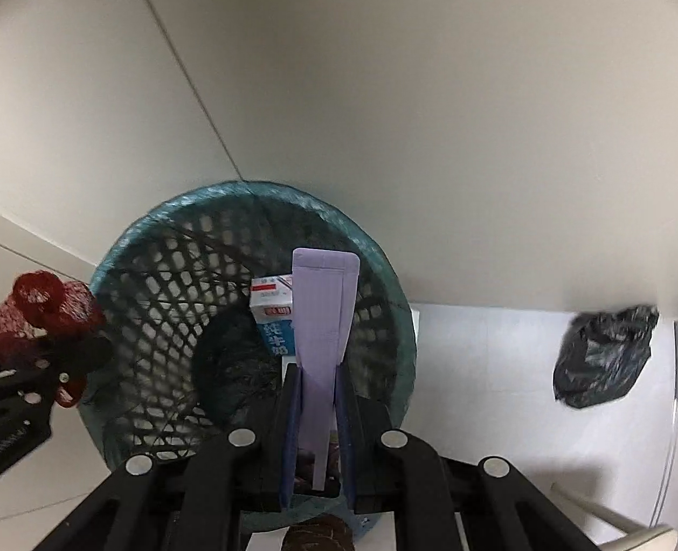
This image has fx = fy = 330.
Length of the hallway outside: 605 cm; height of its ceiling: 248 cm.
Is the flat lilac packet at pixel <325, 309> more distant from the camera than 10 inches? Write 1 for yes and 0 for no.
0
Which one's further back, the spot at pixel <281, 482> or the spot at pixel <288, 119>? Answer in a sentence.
Between the spot at pixel <281, 482> and the spot at pixel <288, 119>, the one lying at greater depth is the spot at pixel <288, 119>.
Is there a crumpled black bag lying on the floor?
Yes, there is one on the floor at the right.
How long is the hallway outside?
605 cm
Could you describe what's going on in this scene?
A black gripper holds a flat, lilac, strip-like item over a round mesh basket lined with a thin dark bag, with a blue, white and red carton inside. Another black gripper at the left edge has something red and net-like. Pale walls surround the basket, and a crumpled black plastic bag lies on the light floor to the right.
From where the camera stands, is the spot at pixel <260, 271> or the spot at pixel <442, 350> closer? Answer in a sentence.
Of the spot at pixel <260, 271> and the spot at pixel <442, 350>, the camera is closer to the spot at pixel <260, 271>.
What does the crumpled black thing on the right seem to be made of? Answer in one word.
Plastic
